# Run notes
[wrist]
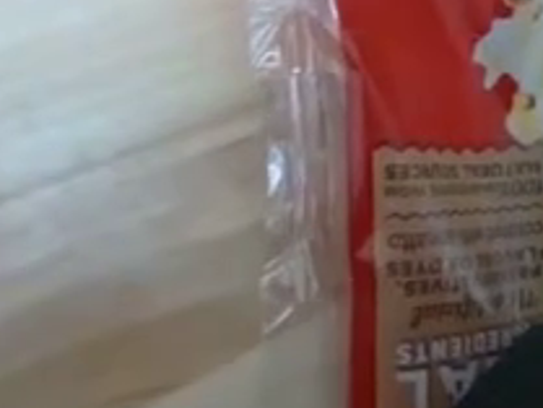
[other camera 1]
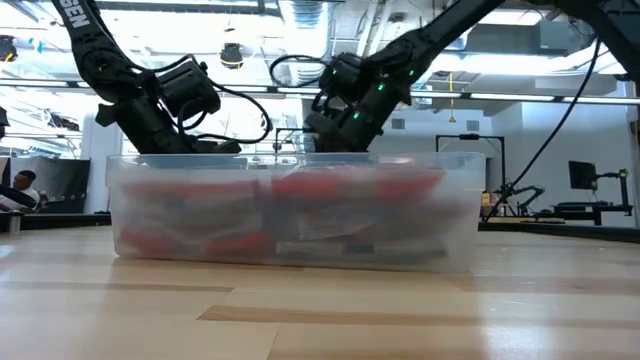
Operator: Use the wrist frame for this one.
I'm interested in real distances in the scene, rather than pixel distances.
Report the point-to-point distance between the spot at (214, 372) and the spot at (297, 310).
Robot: about 12mm
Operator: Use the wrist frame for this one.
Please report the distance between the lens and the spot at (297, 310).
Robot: about 109mm
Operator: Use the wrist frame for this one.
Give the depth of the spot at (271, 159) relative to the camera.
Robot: about 110mm
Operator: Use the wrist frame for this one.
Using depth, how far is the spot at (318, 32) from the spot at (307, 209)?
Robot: about 22mm
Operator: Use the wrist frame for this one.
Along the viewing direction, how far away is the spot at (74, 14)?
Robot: about 107mm
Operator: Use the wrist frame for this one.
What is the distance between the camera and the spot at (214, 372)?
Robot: about 108mm
